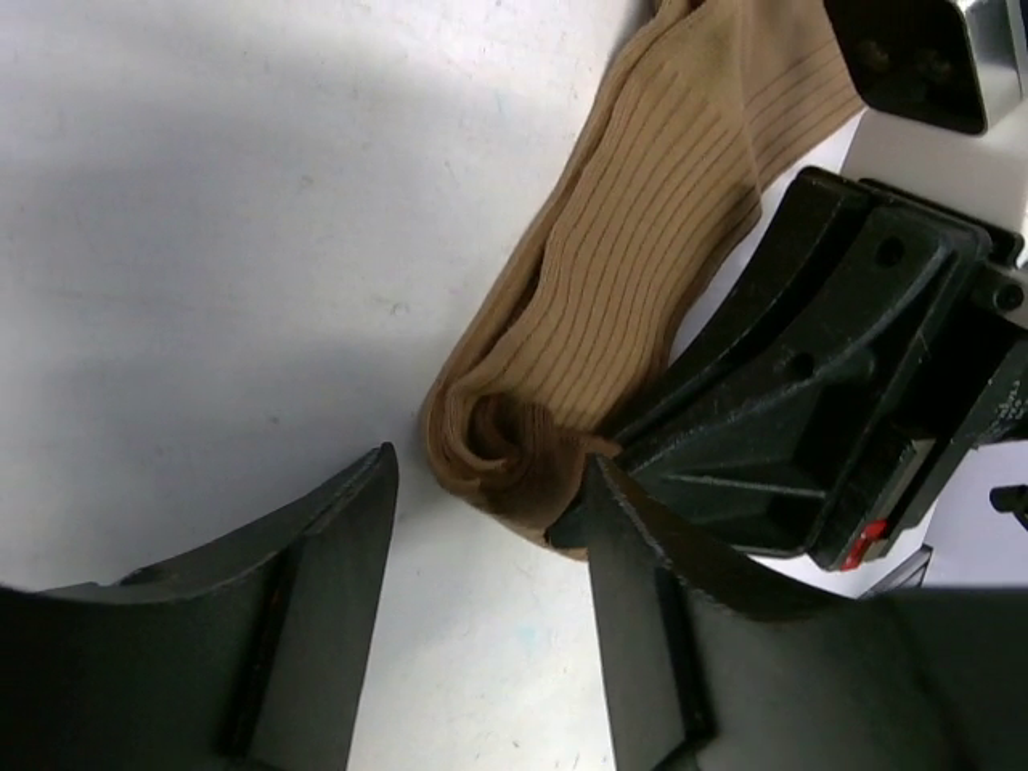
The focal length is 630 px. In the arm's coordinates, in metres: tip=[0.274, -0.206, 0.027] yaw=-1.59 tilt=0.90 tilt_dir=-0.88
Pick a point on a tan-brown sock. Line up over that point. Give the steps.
Tan-brown sock: at (726, 87)
Where the gripper would land: (452, 446)
Offset right in the image ≈ 0.092 m
Offset up in the image ≈ 0.089 m
Image right, in the arm's axes = (cos(yaw), sin(yaw)) = (cos(-1.59), sin(-1.59)) = (-0.019, -1.000)
Image up, in the arm's axes = (-sin(yaw), cos(yaw)) = (1.000, -0.019)
Move = offset right · image right + offset up · image up = 0.092 · (-0.019, -1.000) + 0.089 · (1.000, -0.019) = (0.087, -0.094) m
Goal = tip + move = (0.274, -0.206) + (0.087, -0.094) = (0.361, -0.300) m
Distance to move = √(0.087² + (-0.094)²) = 0.128 m
Lined up before moving (within 0.02 m)? 0.128 ≥ 0.02, so no
